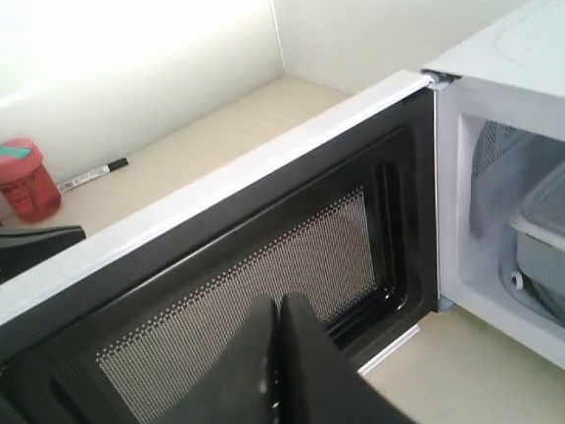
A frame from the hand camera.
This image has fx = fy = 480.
In this image, which is closer: the red jar at (15, 176) or point (319, 153)?
Answer:
point (319, 153)
How far from the camera would you say the container at (557, 230) is? I need it in centimeters.
Answer:
approx. 38.6 centimetres
Now determine: the black-and-white marker at (92, 174) or point (502, 342), which is farther from the camera?
Answer:
the black-and-white marker at (92, 174)
Can you measure point (502, 342) to point (185, 317)? I need it in centimeters.
Answer:
approx. 31.3 centimetres
Using depth, how far is the red jar at (15, 176) from the container at (557, 230)? I need it in centimeters.
Answer:
approx. 74.0 centimetres
camera to point (96, 256) distance pls
I need it in centimeters.
Answer:
approx. 25.7 centimetres
camera to point (185, 317) distance pls
I need it in centimeters.
Answer:
approx. 32.0 centimetres
